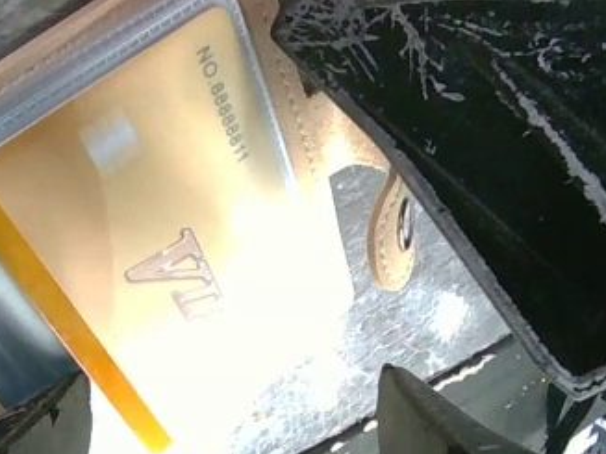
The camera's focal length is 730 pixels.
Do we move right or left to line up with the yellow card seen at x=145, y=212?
left

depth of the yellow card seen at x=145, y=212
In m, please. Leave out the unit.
0.139

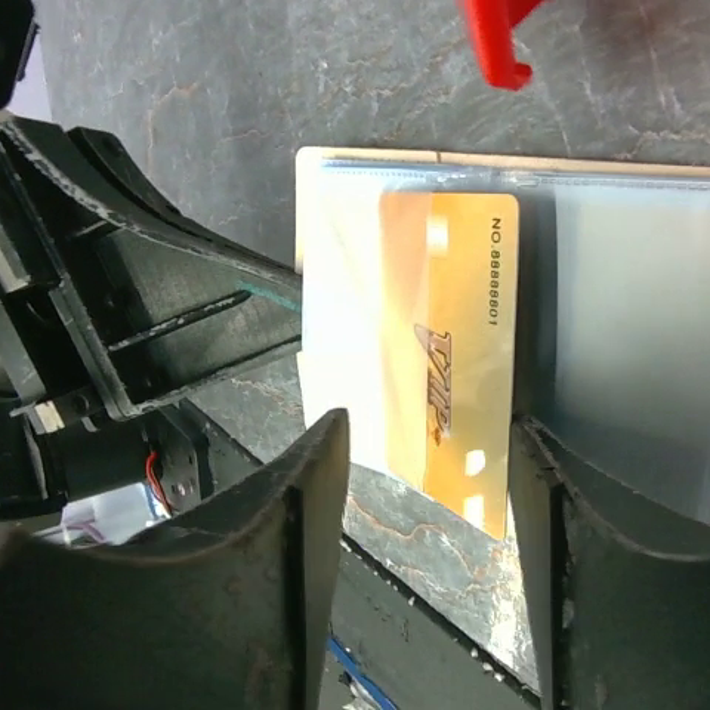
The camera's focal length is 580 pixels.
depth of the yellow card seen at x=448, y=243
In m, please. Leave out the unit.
0.144

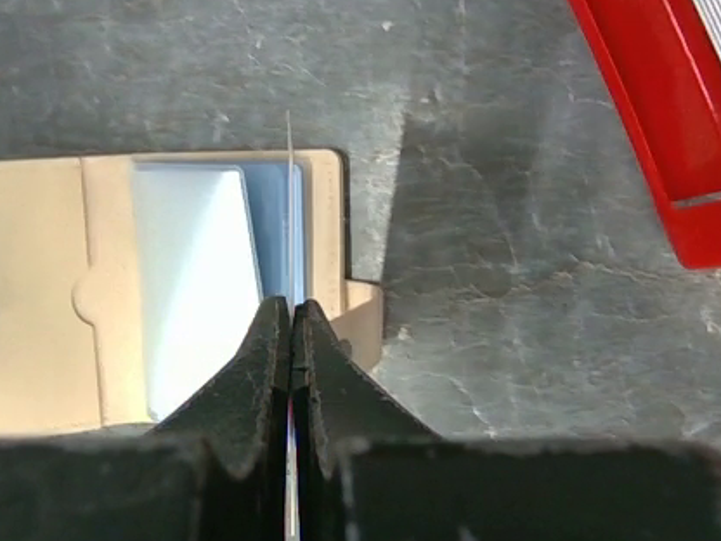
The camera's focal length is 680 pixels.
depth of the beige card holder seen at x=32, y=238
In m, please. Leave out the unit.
0.236

